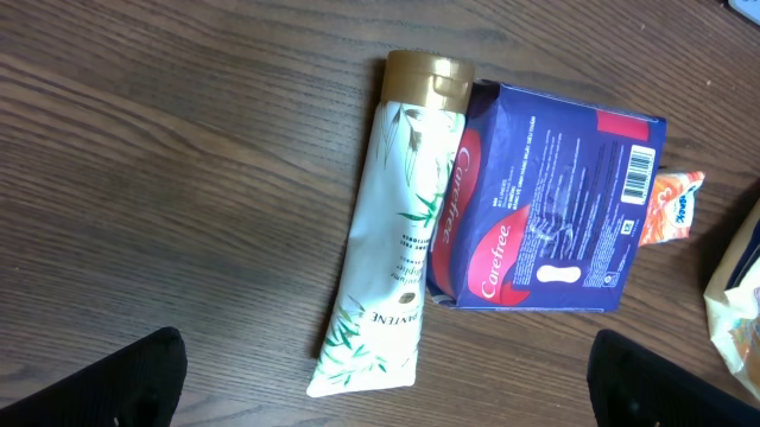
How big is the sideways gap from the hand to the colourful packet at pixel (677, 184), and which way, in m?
right 0.202 m
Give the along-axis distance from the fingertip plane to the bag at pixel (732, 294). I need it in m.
0.168 m
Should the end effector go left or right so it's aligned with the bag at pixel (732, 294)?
right
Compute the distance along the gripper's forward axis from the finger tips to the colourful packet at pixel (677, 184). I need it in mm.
173 mm
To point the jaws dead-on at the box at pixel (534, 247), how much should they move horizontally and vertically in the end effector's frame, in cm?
right 8.4 cm, then down 3.6 cm
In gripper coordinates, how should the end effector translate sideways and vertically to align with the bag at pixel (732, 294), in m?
right 0.271 m, then down 0.113 m
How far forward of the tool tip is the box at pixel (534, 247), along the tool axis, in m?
0.110 m
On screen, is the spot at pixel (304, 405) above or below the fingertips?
below
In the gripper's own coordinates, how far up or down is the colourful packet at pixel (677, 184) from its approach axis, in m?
down 0.024 m
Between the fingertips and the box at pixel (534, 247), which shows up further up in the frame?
the box at pixel (534, 247)
